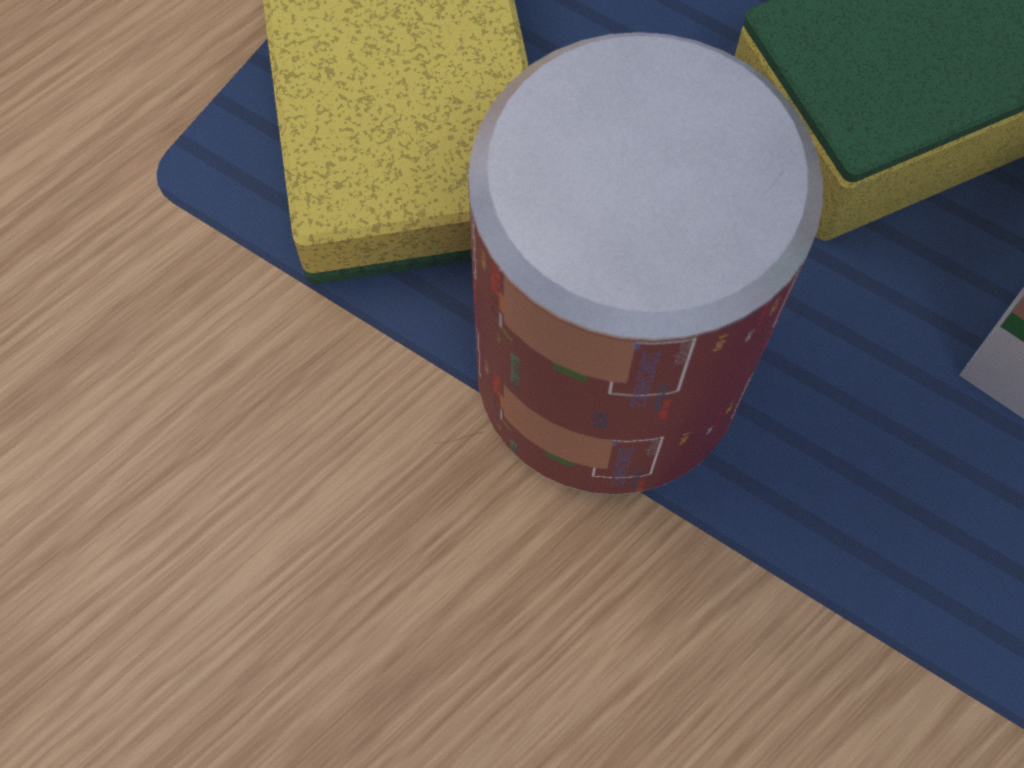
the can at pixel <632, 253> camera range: 259 mm
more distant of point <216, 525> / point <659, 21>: point <659, 21>
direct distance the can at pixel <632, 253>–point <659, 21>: 182 mm
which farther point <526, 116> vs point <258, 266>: point <258, 266>
